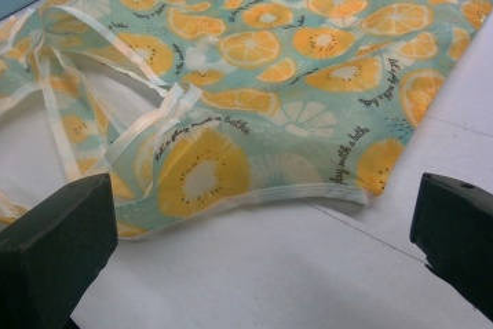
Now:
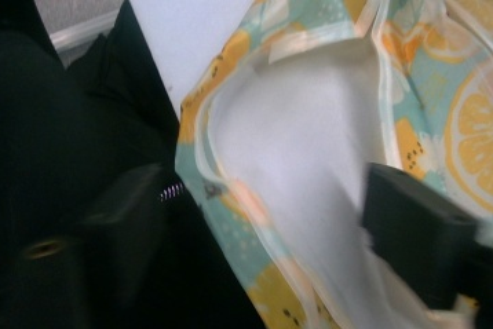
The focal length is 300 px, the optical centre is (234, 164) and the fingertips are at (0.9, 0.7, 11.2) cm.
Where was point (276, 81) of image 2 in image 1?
[8, 130]
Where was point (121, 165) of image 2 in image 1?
out of view
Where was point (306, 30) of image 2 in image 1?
[8, 96]
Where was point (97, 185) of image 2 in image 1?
out of view
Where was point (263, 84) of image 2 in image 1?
[1, 134]
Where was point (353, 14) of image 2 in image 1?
[34, 78]
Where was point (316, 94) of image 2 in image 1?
[33, 127]
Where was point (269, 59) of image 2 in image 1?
out of view
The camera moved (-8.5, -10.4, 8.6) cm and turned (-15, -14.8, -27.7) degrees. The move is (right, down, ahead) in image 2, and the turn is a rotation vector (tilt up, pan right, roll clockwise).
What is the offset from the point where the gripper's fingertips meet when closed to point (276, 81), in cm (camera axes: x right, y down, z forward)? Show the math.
Same point in image 1: (8, 130)
Lens distortion: small
With the camera's turn undone = (8, 130) rotated by (15, 14.8, 27.7) degrees = (150, -24)
Shift in x = 150 - 276 = -126 px
Pixels from centre = 150 - 234 = -84 px
Depth = (focal length * move right - pixels from centre * move ahead) / shift = (300 * (-8.5) - (-84) * 8.6) / (-126) = (-2550 - (-722.4)) / (-126) = -1827.6 / (-126) = 14.5 cm
Right of the camera = (x - centre x) * depth / focal length = (276 - 234) * 14.5 / 300 = 2.0 cm
Down from the camera = (y - centre y) * depth / focal length = (81 - 164) * 14.5 / 300 = -4.0 cm
From the fingertips = (right, down, depth) - fingertips = (2.0, -4.0, 14.5) - (0.9, 0.7, 11.2) = (1.1, -4.7, 3.3) cm
Is that point where the fingertips would close? no
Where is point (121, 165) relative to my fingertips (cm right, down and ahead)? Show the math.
Same point in image 1: out of view, so can't triangulate
Depth ≈ 16.3 cm
Right of the camera = (x - centre x) * depth / focal length = (121 - 234) * 16.3 / 300 = -6.1 cm
Down from the camera = (y - centre y) * depth / focal length = (165 - 164) * 16.3 / 300 = 0.1 cm
From the fingertips = (right, down, depth) - fingertips = (-6.1, 0.1, 16.3) - (0.9, 0.7, 11.2) = (-7.0, -0.6, 5.1) cm
Is that point where the fingertips would close? no
